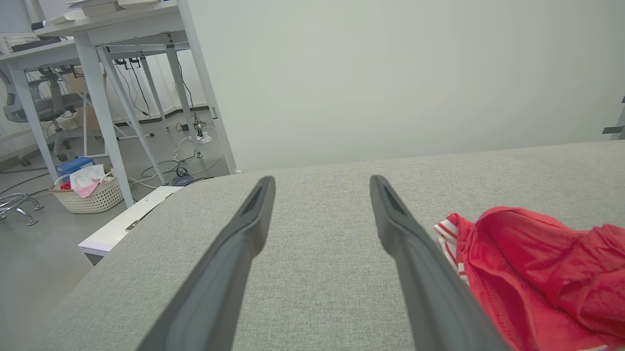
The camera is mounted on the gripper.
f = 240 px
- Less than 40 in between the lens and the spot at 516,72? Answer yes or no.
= Yes
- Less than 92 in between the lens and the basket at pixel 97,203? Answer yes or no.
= Yes
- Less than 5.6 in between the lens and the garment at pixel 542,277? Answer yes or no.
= No
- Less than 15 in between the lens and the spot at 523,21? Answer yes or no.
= No
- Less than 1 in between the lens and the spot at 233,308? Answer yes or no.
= No
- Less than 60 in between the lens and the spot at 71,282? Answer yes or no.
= Yes
